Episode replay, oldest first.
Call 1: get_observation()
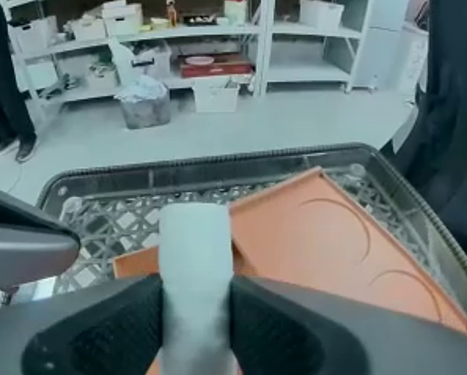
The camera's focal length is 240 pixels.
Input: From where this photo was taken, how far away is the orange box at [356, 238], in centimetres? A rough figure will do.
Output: about 24 cm
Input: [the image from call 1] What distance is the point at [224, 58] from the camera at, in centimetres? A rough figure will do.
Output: about 192 cm
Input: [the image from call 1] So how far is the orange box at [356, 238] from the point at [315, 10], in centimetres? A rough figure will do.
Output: about 211 cm
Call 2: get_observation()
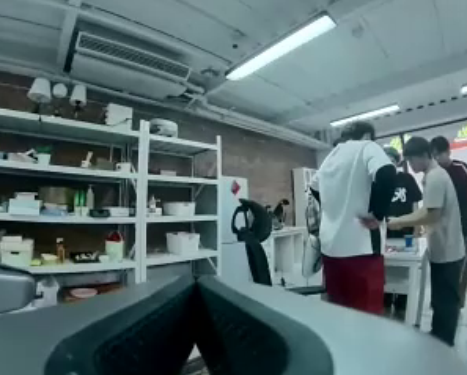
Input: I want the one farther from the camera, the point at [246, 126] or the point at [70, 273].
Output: the point at [246, 126]
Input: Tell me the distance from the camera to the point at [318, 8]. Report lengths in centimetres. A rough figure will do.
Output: about 180 cm
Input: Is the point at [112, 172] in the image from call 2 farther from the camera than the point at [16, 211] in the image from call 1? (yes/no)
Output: yes
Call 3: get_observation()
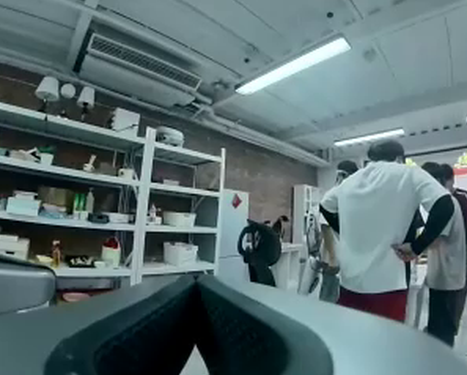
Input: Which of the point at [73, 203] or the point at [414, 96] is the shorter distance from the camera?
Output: the point at [73, 203]
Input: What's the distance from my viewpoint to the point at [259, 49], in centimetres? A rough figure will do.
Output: about 223 cm
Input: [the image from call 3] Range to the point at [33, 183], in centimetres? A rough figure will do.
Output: about 185 cm
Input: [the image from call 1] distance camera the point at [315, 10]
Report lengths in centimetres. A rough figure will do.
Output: about 162 cm
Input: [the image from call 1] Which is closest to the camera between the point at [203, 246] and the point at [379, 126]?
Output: the point at [203, 246]
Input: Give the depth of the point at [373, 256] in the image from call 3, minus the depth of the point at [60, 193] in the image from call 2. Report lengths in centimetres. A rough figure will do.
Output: -73 cm
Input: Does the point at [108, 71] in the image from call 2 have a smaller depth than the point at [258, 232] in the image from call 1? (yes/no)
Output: no
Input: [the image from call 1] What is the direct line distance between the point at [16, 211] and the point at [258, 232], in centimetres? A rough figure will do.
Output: about 20 cm
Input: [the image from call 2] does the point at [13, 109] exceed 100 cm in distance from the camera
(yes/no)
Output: yes
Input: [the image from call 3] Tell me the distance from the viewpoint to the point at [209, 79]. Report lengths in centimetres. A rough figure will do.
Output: about 282 cm
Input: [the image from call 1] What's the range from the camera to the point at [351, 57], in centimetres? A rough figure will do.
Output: about 202 cm
